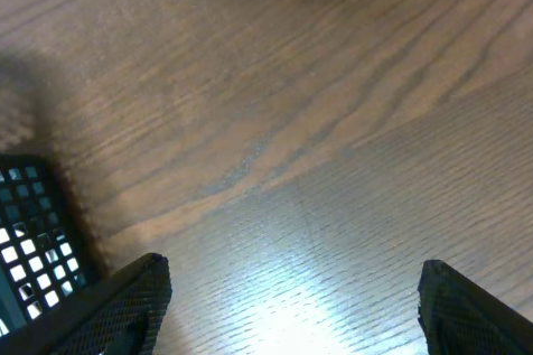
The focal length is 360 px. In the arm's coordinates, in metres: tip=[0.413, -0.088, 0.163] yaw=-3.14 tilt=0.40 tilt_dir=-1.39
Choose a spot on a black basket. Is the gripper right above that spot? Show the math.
Black basket: pixel (16, 264)
Where the gripper would land: (311, 190)
Error right in the picture ~ -0.174 m
Error up in the picture ~ -0.038 m
Picture right, in the arm's axes = (cos(yaw), sin(yaw)) = (cos(-3.14), sin(-3.14)) = (-1.000, -0.002)
Picture up, in the arm's axes = (-sin(yaw), cos(yaw)) = (0.002, -1.000)
Move = error right * picture right + error up * picture up = -0.174 * (-1.000, -0.002) + (-0.038) * (0.002, -1.000) = (0.174, 0.038) m
Target = tip + move = (0.413, -0.088) + (0.174, 0.038) = (0.587, -0.050) m
Distance to move = sqrt(0.174**2 + 0.038**2) = 0.178 m
Lined up (within 0.02 m)? 0.178 >= 0.02, so no
